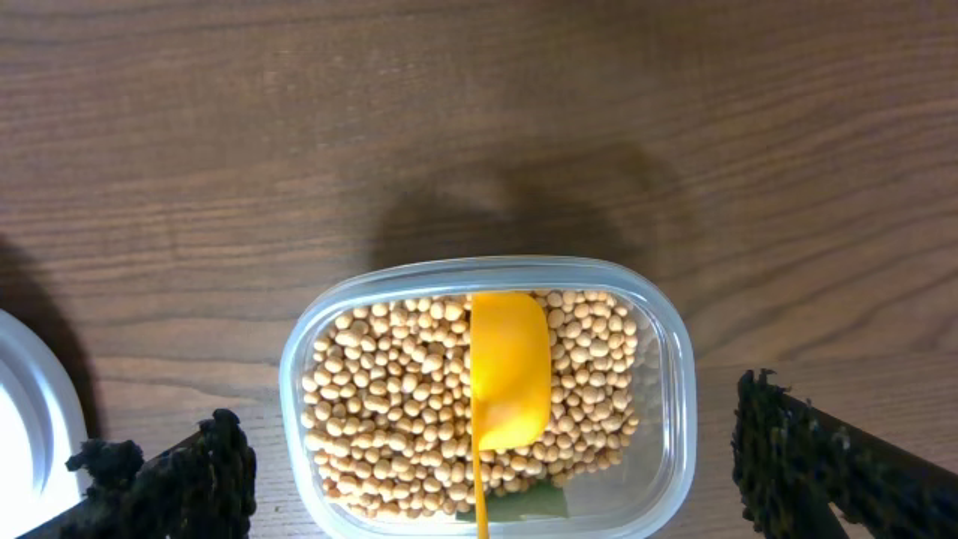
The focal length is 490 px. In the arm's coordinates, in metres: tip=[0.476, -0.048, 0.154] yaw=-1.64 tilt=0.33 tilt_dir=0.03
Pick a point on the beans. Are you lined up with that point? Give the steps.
Beans: at (388, 391)
Going straight down, the gripper lands at: (484, 328)
Error right in the image: about -0.040 m
Error up in the image: about -0.028 m
Image right, in the arm's axes = (cos(yaw), sin(yaw)) = (cos(-1.64), sin(-1.64)) = (-0.069, -0.998)
Image up, in the arm's axes = (-sin(yaw), cos(yaw)) = (0.998, -0.069)
Move = error right * image right + error up * image up = -0.040 * (-0.069, -0.998) + (-0.028) * (0.998, -0.069) = (-0.025, 0.042) m
New position = tip + move = (0.476, -0.048) + (-0.025, 0.042) = (0.451, -0.006) m
Length of the move = sqrt((-0.025)^2 + 0.042^2) = 0.049 m
Lined up (within 0.02 m)? 0.049 >= 0.02, so no
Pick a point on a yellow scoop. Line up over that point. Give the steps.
Yellow scoop: at (509, 367)
Going straight down, the gripper lands at: (484, 328)
Error right in the image: about 0.010 m
Error up in the image: about -0.015 m
Image right, in the arm's axes = (cos(yaw), sin(yaw)) = (cos(-1.64), sin(-1.64)) = (-0.069, -0.998)
Image up, in the arm's axes = (-sin(yaw), cos(yaw)) = (0.998, -0.069)
Move = error right * image right + error up * image up = 0.010 * (-0.069, -0.998) + (-0.015) * (0.998, -0.069) = (-0.016, -0.009) m
New position = tip + move = (0.476, -0.048) + (-0.016, -0.009) = (0.460, -0.057) m
Length of the move = sqrt((-0.016)^2 + (-0.009)^2) = 0.018 m
Lined up before moving (within 0.02 m)? 0.018 < 0.02, so yes
